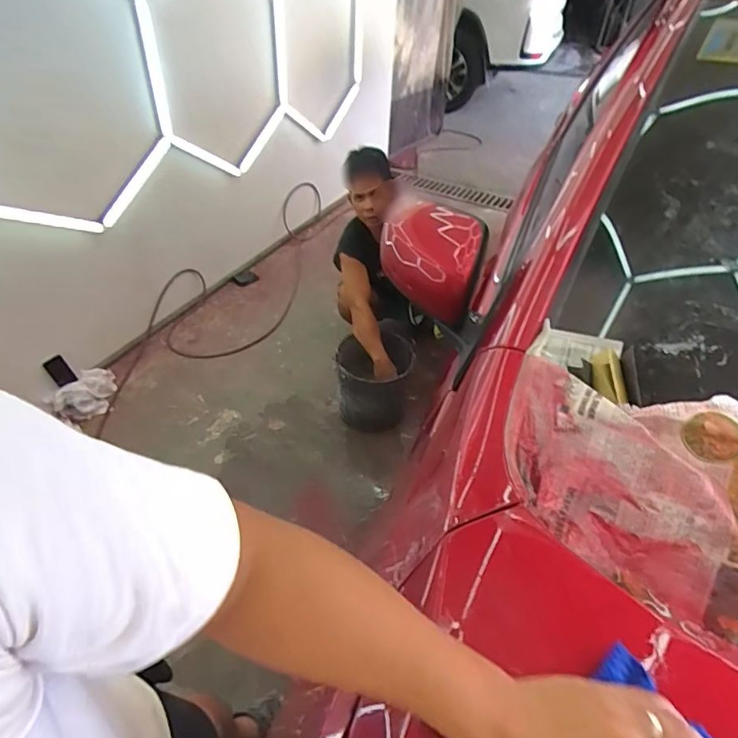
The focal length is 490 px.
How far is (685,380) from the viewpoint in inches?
21.14

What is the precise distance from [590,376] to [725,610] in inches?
9.92

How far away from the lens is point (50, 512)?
20.0cm

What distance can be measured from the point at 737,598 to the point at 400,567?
11.98 inches

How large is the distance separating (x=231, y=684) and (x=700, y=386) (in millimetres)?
1226

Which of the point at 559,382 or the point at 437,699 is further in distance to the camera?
the point at 559,382

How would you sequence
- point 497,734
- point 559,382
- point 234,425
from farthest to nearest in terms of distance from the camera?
point 234,425 → point 559,382 → point 497,734

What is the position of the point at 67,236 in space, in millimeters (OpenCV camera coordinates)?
(-1292, -567, 2123)

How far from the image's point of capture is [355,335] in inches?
79.46

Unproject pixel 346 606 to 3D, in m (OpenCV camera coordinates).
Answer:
(-0.017, 0.178, 0.364)

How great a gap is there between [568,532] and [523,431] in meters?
0.120

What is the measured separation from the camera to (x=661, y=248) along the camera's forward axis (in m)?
0.593

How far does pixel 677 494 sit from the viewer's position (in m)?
0.445

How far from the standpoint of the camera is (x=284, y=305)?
8.265 feet

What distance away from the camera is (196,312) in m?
2.697

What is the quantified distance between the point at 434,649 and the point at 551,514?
0.205 metres

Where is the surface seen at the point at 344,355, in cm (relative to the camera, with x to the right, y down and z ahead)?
(-9.7, -5.3, 191.1)

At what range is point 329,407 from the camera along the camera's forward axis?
2065 millimetres

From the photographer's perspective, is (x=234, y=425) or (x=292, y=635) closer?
(x=292, y=635)

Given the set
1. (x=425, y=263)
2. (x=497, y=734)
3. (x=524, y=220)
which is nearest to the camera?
(x=497, y=734)

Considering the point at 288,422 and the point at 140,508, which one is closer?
the point at 140,508

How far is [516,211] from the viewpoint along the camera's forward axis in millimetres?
1194

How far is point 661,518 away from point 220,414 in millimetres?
1826
